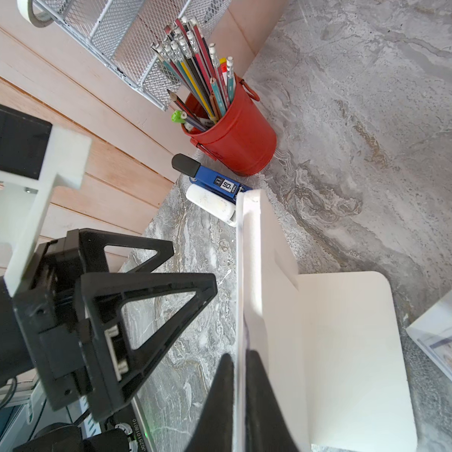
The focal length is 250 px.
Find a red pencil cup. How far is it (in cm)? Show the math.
Position in the image: (239, 142)
Edge pixels: (210, 156), (261, 113)
Span in pixels = sqrt((261 - 210)^2 + (156 - 113)^2) = 67 px
True span ≈ 8.9 cm
Distance from the camera = focal length * true span / span in pixels = 250 * 8.9 / 67 = 33.2 cm
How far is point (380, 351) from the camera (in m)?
0.24
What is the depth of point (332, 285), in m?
0.29
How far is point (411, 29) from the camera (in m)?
0.32
